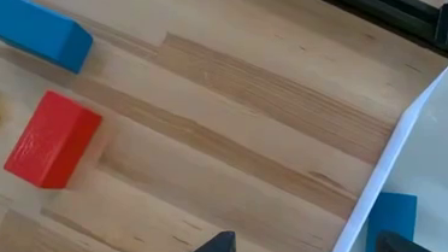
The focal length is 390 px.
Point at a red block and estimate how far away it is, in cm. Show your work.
Location: (49, 148)
Edges: (31, 182), (75, 102)
Size in the image = √((75 - 31)² + (182 - 102)²) = 91 px
Physical size ≈ 6.0 cm
Distance from the camera = focal length · physical size / size in the image = 390 · 6.0 / 91 = 25.7 cm
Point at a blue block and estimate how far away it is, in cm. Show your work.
Location: (30, 27)
Edges: (25, 51), (44, 8)
Size in the image = √((44 - 25)² + (51 - 8)²) = 47 px
Physical size ≈ 3.1 cm
Distance from the camera = focal length · physical size / size in the image = 390 · 3.1 / 47 = 25.7 cm
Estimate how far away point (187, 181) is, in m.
0.29
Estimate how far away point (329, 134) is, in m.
0.29
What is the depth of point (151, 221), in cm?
28.5
